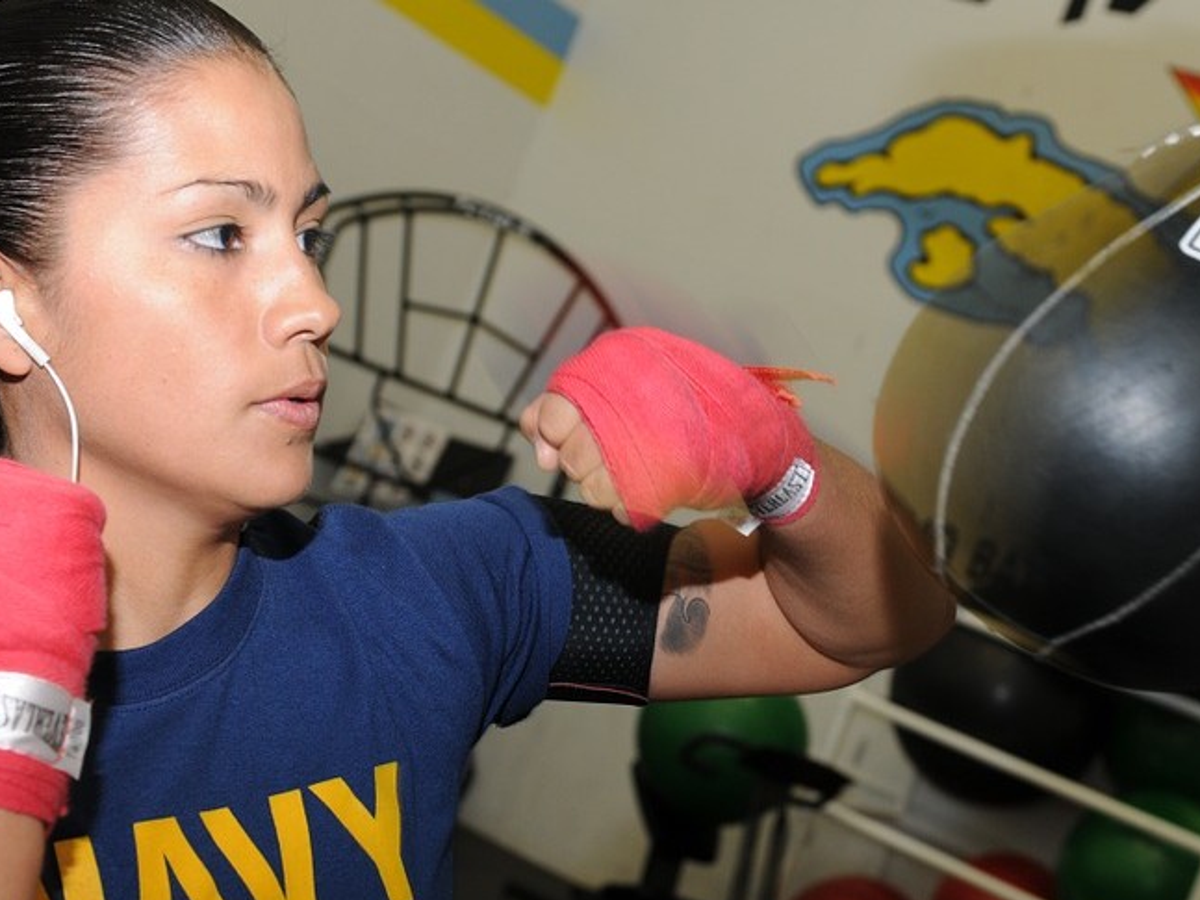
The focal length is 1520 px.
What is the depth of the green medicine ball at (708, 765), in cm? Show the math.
Opposite edges: (635, 747), (808, 747)
True size ≈ 33.3 cm
Size in the image = 808 - 635 = 173 px
Distance = focal length · true size / size in the image = 1520 · 33.3 / 173 = 292.6 cm
